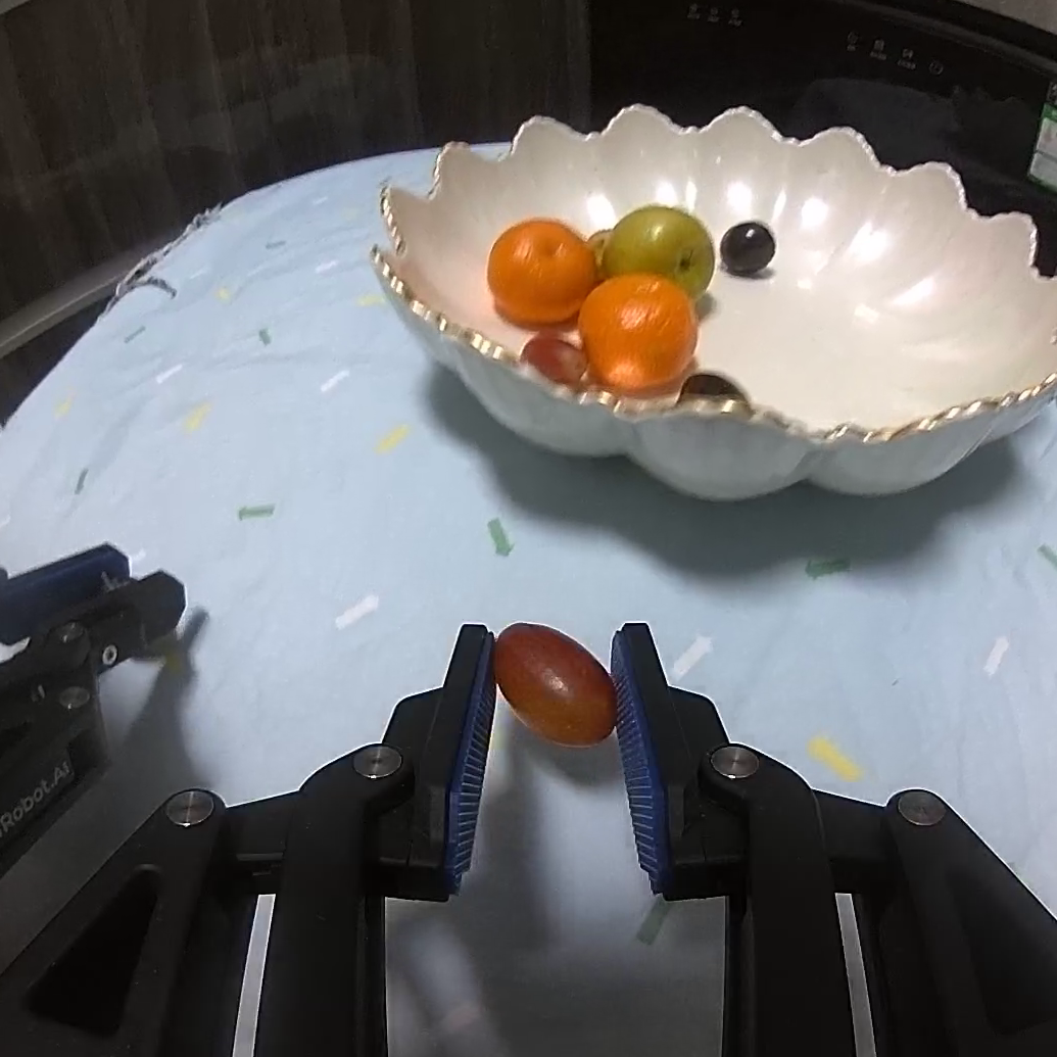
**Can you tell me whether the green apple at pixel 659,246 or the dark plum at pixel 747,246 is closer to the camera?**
The green apple

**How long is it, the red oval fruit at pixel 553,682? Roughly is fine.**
1 in

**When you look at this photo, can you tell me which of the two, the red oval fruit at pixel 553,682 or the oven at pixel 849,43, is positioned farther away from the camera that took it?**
The oven

